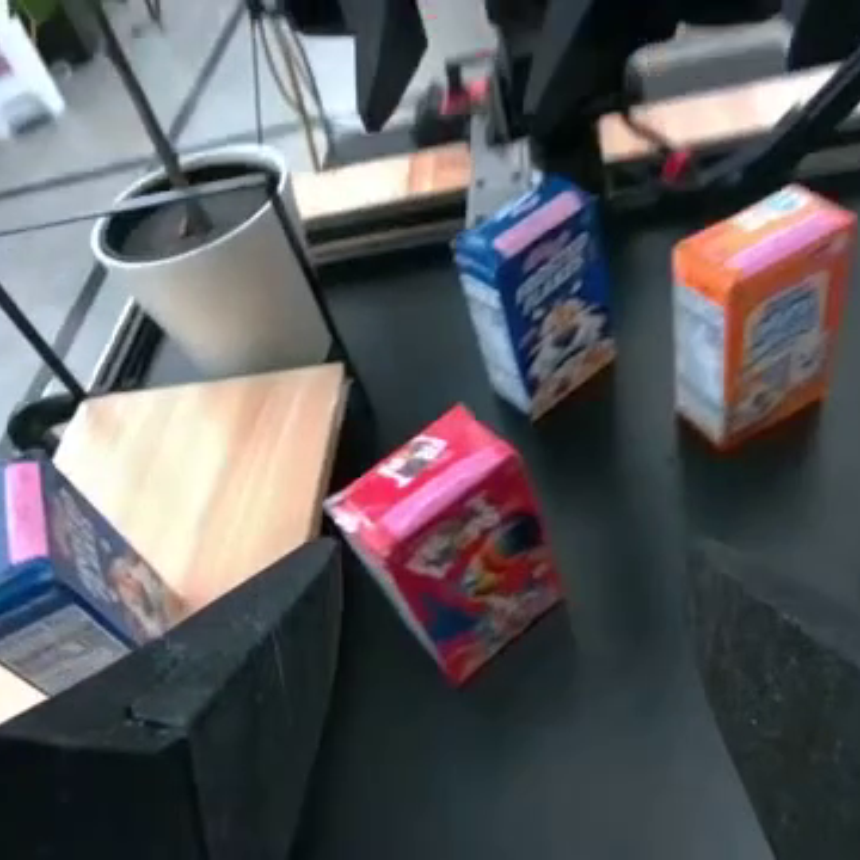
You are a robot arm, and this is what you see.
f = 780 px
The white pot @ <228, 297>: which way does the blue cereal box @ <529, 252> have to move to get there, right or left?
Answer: Left.
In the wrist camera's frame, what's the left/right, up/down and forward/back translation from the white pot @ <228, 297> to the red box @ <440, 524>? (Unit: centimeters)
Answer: 13.2 cm right; 12.1 cm down; 16.5 cm back.
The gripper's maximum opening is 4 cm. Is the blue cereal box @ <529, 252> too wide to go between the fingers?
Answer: Yes.
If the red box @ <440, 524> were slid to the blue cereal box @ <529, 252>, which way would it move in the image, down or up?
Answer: Up.
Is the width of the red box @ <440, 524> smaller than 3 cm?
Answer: No.
